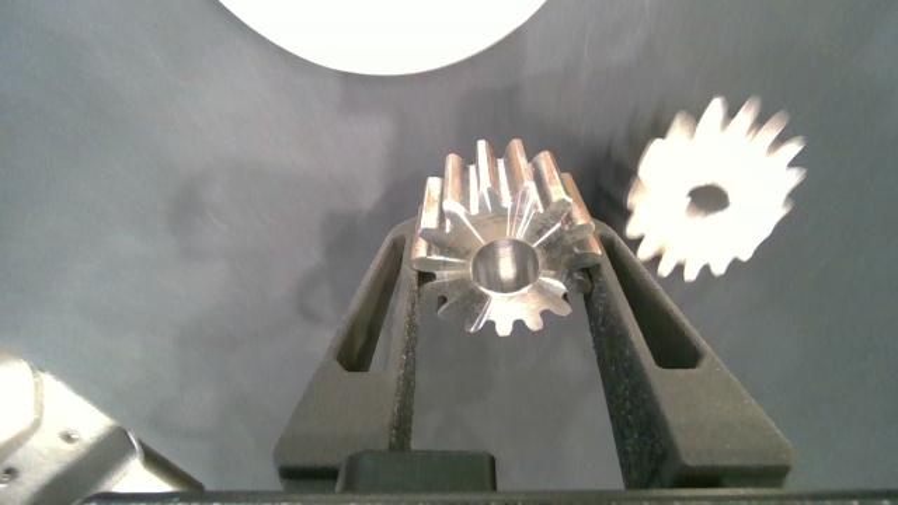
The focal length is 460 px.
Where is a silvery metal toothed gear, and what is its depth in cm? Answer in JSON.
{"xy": [503, 244], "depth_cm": 10.0}
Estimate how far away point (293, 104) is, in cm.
15.3
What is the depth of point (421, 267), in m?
0.099
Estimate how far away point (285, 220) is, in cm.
16.9
